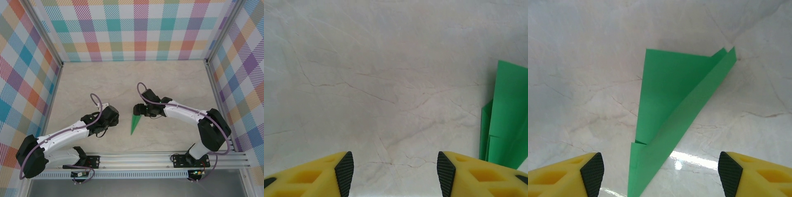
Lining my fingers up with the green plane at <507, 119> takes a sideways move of 5 in to the right.
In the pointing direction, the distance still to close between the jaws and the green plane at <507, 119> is 4 in.
